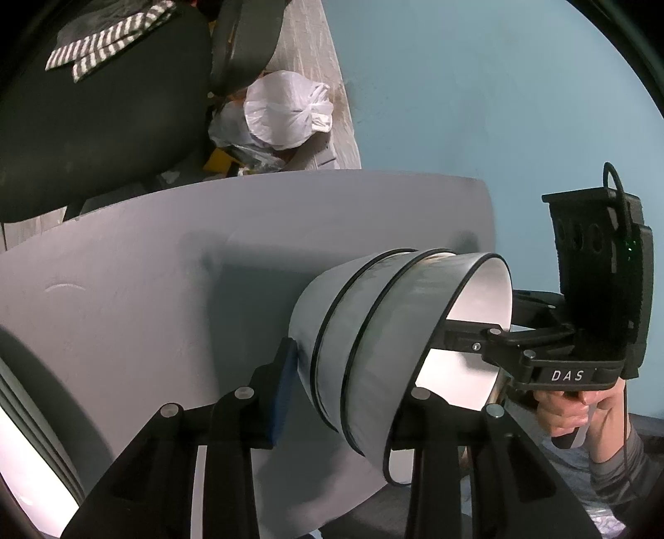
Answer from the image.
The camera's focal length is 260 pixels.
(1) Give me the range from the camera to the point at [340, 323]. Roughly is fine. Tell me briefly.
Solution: Approximately 9 cm.
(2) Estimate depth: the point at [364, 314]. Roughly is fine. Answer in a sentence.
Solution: The depth is 9 cm.
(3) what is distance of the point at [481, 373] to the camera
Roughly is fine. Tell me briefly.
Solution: 13 cm, roughly.
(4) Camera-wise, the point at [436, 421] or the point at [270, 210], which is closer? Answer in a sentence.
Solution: The point at [436, 421] is closest.
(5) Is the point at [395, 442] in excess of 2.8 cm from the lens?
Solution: Yes.
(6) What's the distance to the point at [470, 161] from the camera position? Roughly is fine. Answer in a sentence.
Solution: Its depth is about 31 cm.
